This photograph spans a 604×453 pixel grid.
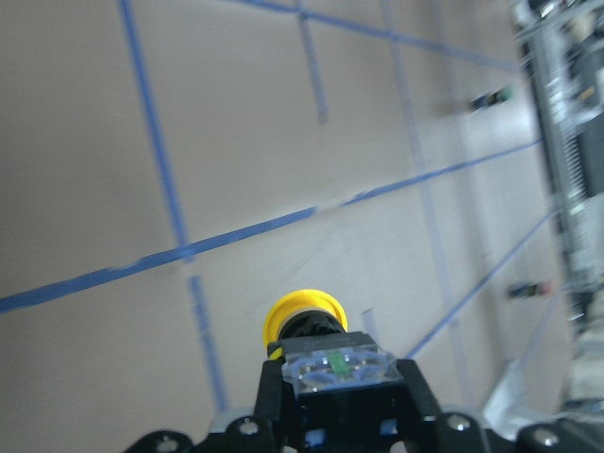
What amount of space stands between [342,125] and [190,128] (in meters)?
0.250

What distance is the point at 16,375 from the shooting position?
266 mm

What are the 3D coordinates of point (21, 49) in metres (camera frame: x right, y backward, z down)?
(-0.193, -0.297, -0.122)

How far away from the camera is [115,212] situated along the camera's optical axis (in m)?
0.330

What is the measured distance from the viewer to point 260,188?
450 mm

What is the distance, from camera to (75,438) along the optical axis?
286 mm

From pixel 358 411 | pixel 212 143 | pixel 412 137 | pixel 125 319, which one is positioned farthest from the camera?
pixel 412 137

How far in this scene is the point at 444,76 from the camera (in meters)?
0.906

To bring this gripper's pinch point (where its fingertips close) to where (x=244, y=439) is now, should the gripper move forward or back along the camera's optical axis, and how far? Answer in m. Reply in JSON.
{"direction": "back", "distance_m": 0.054}

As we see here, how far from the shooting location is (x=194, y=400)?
35.8 centimetres

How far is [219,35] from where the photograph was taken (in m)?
0.439

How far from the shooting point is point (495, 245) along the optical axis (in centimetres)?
100.2

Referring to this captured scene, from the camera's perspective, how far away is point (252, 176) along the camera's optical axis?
1.462 ft

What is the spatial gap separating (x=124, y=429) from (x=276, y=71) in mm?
386

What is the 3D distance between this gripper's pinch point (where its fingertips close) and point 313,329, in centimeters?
2.2

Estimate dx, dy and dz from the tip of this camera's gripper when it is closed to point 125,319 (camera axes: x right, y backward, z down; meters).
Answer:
(-0.145, -0.163, 0.010)

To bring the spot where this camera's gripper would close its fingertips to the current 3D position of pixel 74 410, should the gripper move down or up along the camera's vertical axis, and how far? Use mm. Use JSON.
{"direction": "down", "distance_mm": 63}

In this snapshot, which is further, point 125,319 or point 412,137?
point 412,137

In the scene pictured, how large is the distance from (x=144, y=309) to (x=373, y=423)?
0.846ft

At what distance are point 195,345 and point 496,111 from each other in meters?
1.084

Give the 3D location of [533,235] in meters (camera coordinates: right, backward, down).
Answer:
(0.672, -1.284, 0.021)

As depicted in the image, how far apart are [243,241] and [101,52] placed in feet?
0.647

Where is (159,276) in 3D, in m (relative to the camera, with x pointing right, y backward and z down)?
(-0.116, -0.350, 0.039)

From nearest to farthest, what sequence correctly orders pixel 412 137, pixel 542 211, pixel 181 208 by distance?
1. pixel 181 208
2. pixel 412 137
3. pixel 542 211

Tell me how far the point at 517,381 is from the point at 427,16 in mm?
793

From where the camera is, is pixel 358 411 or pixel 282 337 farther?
pixel 282 337

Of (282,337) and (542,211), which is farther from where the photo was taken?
(542,211)
